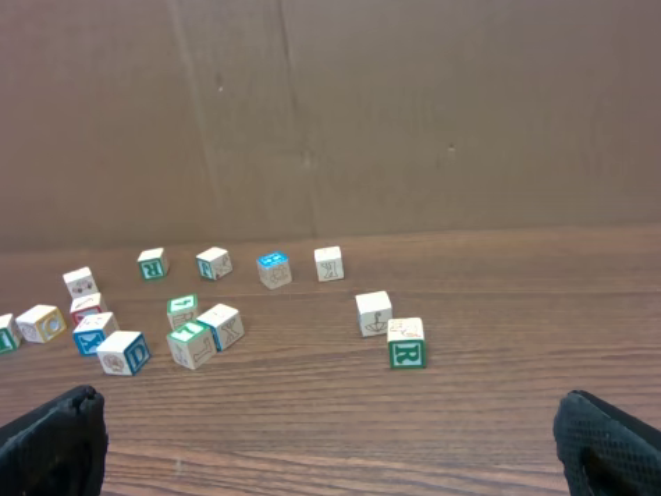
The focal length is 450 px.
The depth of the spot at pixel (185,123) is 63.3 centimetres.
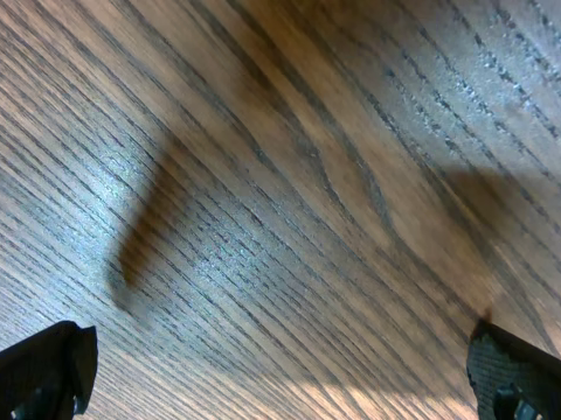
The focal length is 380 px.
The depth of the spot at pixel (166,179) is 8.6 centimetres.
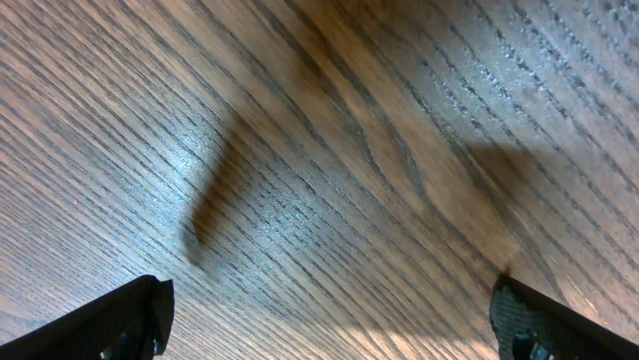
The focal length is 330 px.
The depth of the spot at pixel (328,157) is 8.4 centimetres.
